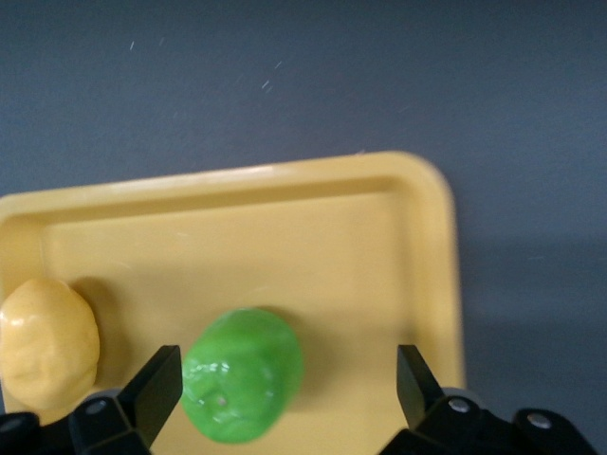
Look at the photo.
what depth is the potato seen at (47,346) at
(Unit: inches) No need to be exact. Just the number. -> 9
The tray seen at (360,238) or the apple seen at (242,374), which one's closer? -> apple
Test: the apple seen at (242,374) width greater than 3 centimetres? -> yep
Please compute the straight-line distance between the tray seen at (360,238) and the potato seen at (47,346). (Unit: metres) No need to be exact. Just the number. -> 0.22
